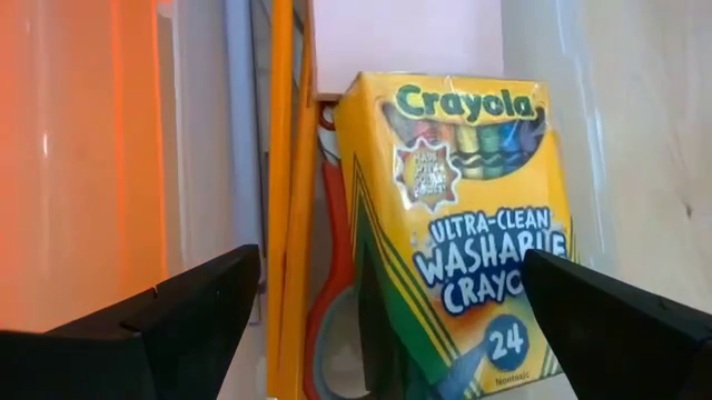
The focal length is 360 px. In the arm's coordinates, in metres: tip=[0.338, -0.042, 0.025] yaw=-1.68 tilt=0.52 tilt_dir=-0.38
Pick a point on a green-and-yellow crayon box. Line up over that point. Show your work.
Green-and-yellow crayon box: at (448, 143)
Where the gripper would land: (392, 266)
Offset right in the picture ≈ 0.013 m
Offset up in the picture ≈ 0.035 m
Picture right, in the arm's axes = (cos(yaw), sin(yaw)) = (cos(-1.68), sin(-1.68)) = (-0.109, -0.994)
Picture up, in the arm's axes = (-sin(yaw), cos(yaw)) = (0.994, -0.109)
Move = offset right × picture right + offset up × picture up = 0.013 × (-0.109, -0.994) + 0.035 × (0.994, -0.109) = (0.033, -0.017) m
Goal = tip + move = (0.338, -0.042) + (0.033, -0.017) = (0.371, -0.059) m
Length of the move = √(0.033² + (-0.017)²) = 0.037 m
Lined up to begin with (within 0.02 m)? 0.037 ≥ 0.02, so no
